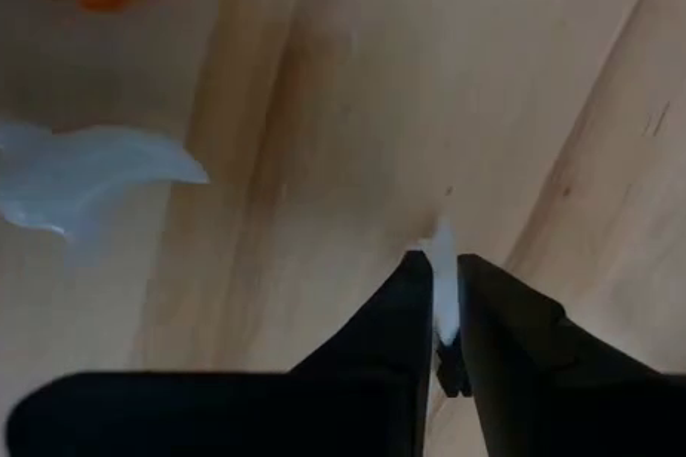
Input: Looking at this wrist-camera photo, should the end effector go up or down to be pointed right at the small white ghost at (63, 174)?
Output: Up
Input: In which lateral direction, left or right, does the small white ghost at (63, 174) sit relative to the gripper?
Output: Left
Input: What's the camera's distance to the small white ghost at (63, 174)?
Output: 8.9 cm
